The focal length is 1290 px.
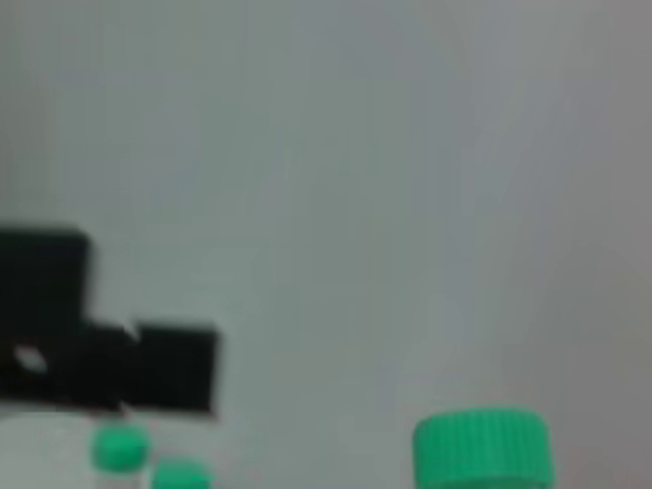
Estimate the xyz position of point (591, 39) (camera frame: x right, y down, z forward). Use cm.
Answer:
(8.3, -6.5, 42.7)

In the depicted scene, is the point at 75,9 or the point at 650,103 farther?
the point at 75,9

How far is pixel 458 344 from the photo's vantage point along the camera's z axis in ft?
1.571

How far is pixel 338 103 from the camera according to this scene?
1.676ft

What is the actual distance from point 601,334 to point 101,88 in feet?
0.978

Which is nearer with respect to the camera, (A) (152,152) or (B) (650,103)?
(B) (650,103)

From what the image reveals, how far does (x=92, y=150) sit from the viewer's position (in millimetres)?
641

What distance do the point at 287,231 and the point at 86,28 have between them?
17.0cm

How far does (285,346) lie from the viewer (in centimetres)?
54.9

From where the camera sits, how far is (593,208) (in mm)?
432

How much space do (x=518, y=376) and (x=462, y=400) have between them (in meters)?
0.028

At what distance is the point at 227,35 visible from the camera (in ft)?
1.824

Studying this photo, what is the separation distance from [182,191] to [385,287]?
0.430 ft

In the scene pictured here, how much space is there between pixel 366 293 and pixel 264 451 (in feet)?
0.327

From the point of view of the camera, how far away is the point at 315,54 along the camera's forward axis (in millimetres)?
518

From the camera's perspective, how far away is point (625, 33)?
417 mm

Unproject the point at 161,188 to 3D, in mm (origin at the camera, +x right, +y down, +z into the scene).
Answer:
(-77, -26, 602)

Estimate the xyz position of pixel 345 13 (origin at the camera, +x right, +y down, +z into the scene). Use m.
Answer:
(0.007, -0.088, 0.504)

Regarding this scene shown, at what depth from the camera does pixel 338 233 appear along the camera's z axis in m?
0.518

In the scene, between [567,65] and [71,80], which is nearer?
[567,65]

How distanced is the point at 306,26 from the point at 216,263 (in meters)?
0.117
